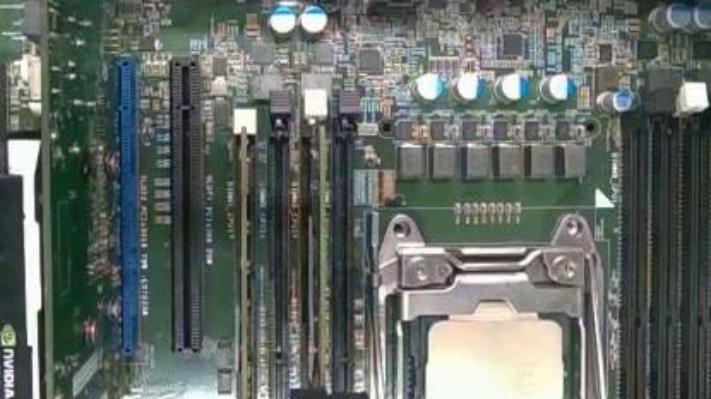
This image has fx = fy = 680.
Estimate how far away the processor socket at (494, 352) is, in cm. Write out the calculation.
Physical size ~ 7.1 cm
Edges: (385, 356), (605, 349)
Apparent size = sqrt((605 - 385)**2 + (356 - 349)**2) = 220 px
Depth = focal length * physical size / apparent size = 680 * 7.1 / 220 = 21.9 cm
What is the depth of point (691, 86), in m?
0.201
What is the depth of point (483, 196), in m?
0.218
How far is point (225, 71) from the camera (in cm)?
21.4
